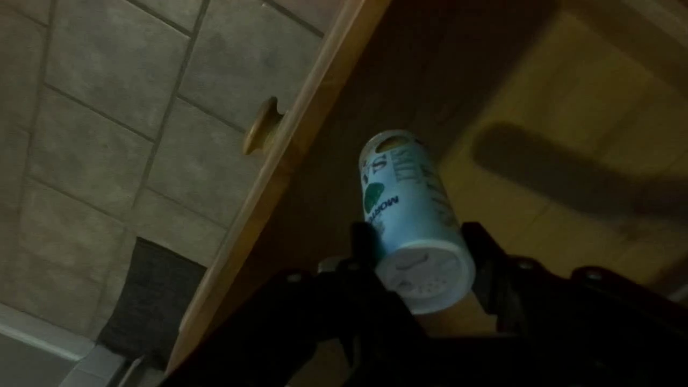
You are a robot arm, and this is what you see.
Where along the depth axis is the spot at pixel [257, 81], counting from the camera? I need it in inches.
About 37.9 in.
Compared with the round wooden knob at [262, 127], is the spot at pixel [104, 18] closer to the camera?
No.
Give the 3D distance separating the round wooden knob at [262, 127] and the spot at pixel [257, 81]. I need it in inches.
About 29.9 in.
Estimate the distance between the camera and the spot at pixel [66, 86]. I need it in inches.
About 40.2 in.
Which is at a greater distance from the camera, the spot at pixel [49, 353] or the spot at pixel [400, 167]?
The spot at pixel [49, 353].
